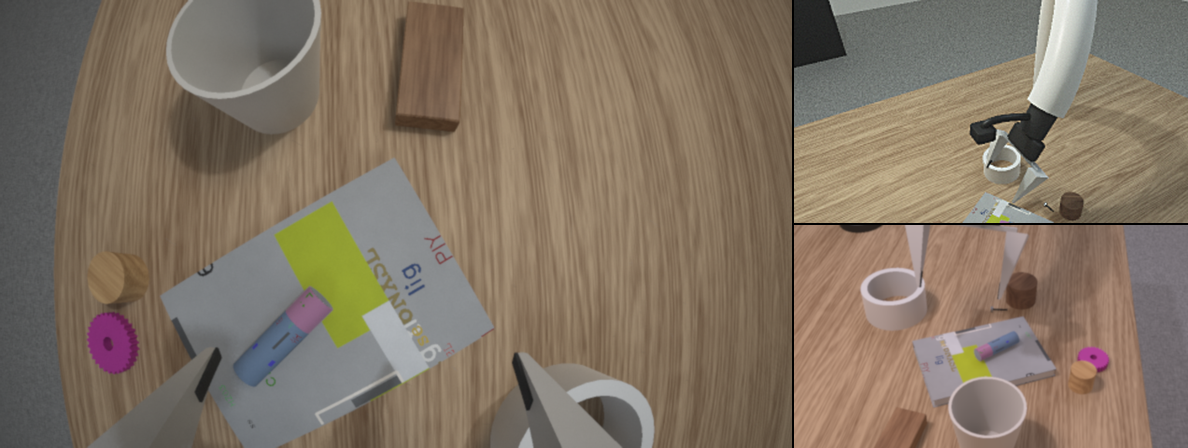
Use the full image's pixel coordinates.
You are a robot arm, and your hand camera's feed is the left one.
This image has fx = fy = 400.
<question>Compare the depth of the block at pixel x=431, y=67 and the battery at pixel x=282, y=337; which is closer to the camera?
Options: the block | the battery</question>
<answer>the battery</answer>
<question>Guess how far the cup at pixel x=249, y=57 is from the lens.
Options: 437 mm | 68 mm | 127 mm | 235 mm</question>
<answer>235 mm</answer>
<question>Camera distance of the book at pixel x=367, y=290?
Options: 462 mm | 965 mm | 221 mm | 106 mm</question>
<answer>221 mm</answer>
<question>Kindly provide the distance between the block at pixel x=431, y=67 and pixel x=463, y=446.
Options: 778 mm | 434 mm | 242 mm</question>
<answer>242 mm</answer>
<question>Which of pixel x=471, y=113 or the cylinder at pixel x=117, y=278 is the shorter distance from the camera?
Options: the cylinder at pixel x=117, y=278 | pixel x=471, y=113</question>
<answer>the cylinder at pixel x=117, y=278</answer>
<question>What depth would a depth sensor at the camera report for the gear at pixel x=121, y=339?
Options: 214 mm | 444 mm | 921 mm</question>
<answer>214 mm</answer>
<question>From the camera, how far is pixel x=118, y=9?
Options: 257 mm | 122 mm | 58 mm | 28 mm</question>
<answer>257 mm</answer>
<question>Give the 3D distance separating the book at pixel x=367, y=290 and the gear at pixel x=121, y=339.
Options: 174 mm | 69 mm | 110 mm</question>
<answer>174 mm</answer>
